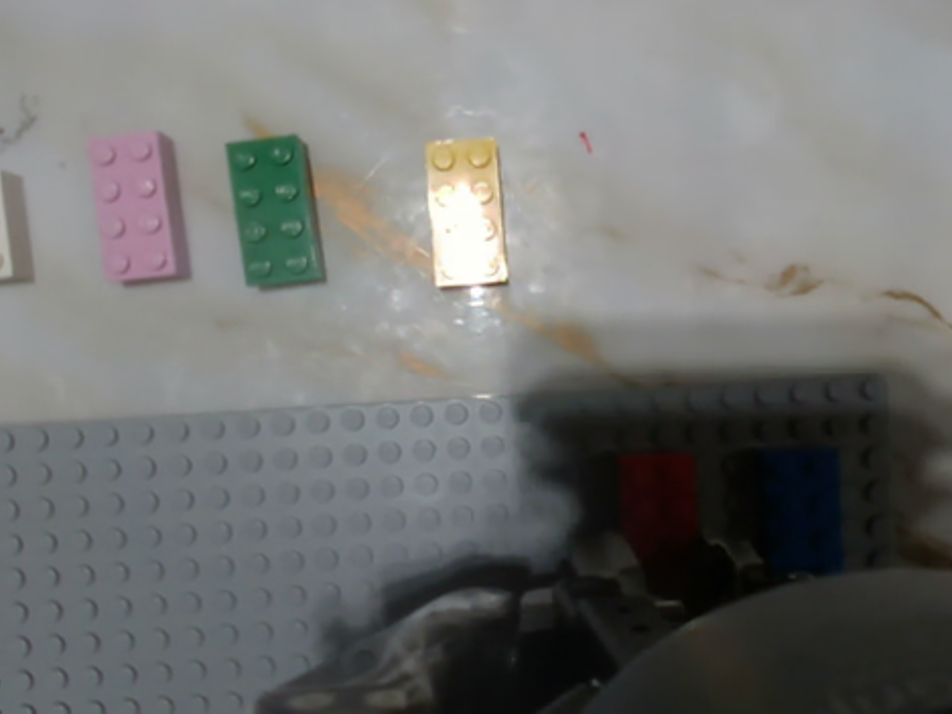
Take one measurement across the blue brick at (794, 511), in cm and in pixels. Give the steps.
Actual size ≈ 1.7 cm
Edge pixels: (762, 513), (841, 509)
Size in pixels = sqrt((841 - 762)^2 + (513 - 509)^2) = 79 px
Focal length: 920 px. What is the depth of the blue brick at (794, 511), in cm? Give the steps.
Distance from the camera = focal length * actual size / size in pixels = 920 * 1.7 / 79 = 19.8 cm
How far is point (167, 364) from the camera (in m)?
0.214
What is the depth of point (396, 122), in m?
0.213
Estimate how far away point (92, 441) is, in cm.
21.2
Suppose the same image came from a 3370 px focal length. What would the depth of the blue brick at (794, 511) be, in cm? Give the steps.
Distance from the camera = focal length * actual size / size in pixels = 3370 * 1.7 / 79 = 72.5 cm
